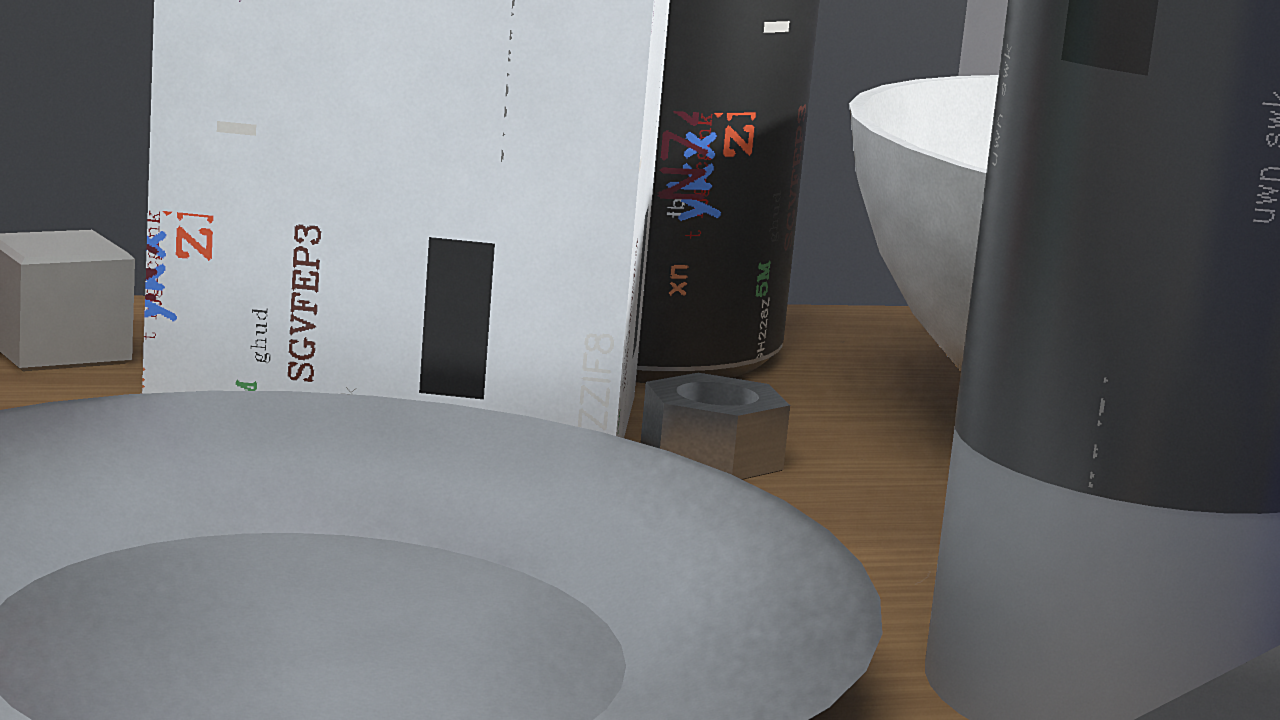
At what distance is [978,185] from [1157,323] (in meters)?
0.104

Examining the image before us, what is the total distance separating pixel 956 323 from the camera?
443 mm

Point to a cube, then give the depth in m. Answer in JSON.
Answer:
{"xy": [65, 300], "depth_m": 0.478}

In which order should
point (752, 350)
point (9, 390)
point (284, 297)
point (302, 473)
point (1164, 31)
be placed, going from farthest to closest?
point (752, 350)
point (9, 390)
point (284, 297)
point (302, 473)
point (1164, 31)

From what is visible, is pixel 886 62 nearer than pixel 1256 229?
No

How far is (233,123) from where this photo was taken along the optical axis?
0.422 meters

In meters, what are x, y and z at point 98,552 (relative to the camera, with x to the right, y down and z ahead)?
(-0.087, 0.031, 0.370)

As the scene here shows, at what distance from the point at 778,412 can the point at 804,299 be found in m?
0.448

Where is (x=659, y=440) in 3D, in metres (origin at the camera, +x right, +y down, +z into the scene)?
(0.004, 0.016, 0.450)

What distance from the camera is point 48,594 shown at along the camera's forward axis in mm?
352

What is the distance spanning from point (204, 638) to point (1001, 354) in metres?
0.124

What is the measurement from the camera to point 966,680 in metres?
0.346

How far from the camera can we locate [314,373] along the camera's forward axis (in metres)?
0.433

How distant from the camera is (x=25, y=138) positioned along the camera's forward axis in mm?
796

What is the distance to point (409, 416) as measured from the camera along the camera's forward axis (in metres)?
0.414

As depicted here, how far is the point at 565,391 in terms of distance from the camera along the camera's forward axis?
1.414ft

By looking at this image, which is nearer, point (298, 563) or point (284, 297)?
point (298, 563)

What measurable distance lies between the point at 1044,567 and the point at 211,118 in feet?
0.589
